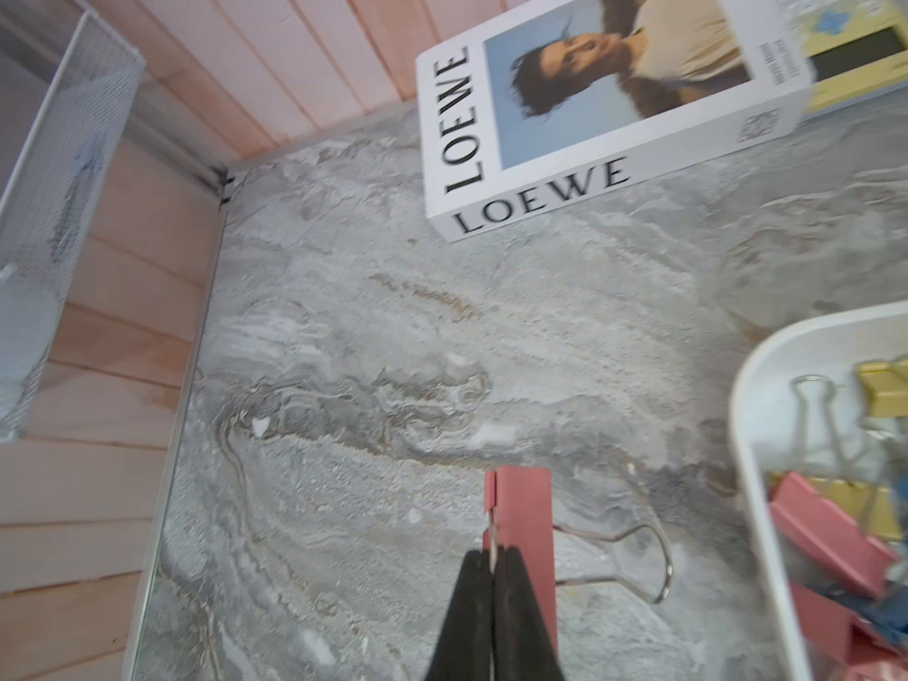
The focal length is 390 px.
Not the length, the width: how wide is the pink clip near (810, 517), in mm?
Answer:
27
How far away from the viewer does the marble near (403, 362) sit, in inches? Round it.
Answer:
13
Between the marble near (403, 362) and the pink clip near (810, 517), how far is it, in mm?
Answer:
271
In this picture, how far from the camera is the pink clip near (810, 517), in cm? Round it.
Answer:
19
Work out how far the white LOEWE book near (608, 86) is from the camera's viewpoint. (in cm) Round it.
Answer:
28
